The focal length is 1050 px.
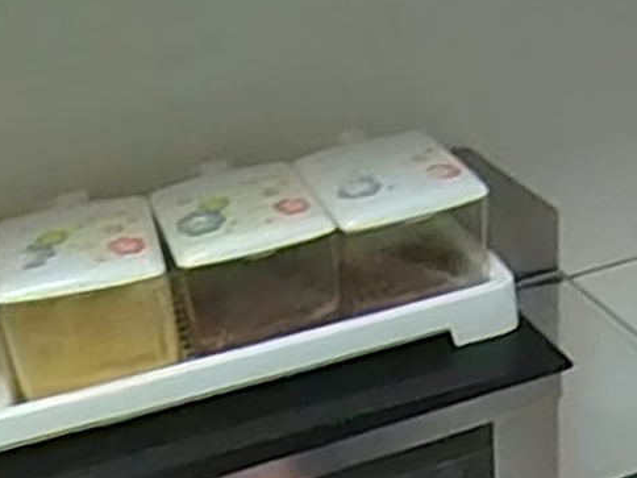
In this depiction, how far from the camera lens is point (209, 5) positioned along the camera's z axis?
34.06 inches

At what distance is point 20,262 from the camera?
1.452 ft

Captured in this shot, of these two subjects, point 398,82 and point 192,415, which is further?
point 398,82

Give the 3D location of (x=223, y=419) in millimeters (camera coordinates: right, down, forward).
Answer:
(-45, 86, 499)

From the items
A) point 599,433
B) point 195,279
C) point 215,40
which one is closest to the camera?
point 195,279

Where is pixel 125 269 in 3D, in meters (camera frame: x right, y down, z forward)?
(-0.080, 0.013, 0.436)

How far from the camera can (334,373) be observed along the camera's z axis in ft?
1.652

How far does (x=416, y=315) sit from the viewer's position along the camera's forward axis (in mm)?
486

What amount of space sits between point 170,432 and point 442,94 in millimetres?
423

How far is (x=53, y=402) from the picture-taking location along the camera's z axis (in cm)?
45.2

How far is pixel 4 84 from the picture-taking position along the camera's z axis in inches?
34.71

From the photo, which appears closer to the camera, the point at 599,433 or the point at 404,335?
the point at 404,335

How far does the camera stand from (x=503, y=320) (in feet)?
1.621

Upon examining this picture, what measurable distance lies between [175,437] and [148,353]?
0.062m

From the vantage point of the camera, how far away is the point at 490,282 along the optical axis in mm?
494

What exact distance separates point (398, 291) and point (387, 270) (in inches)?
1.02

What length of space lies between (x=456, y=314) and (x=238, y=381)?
105 mm

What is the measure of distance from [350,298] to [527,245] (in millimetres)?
118

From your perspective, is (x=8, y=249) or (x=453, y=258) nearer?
(x=8, y=249)

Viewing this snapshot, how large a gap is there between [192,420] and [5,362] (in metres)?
0.096

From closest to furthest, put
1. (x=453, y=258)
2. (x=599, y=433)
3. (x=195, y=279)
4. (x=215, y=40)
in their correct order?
1. (x=195, y=279)
2. (x=453, y=258)
3. (x=599, y=433)
4. (x=215, y=40)

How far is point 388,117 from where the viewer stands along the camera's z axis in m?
0.851

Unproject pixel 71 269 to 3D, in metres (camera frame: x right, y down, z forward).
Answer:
(-0.102, 0.012, 0.434)
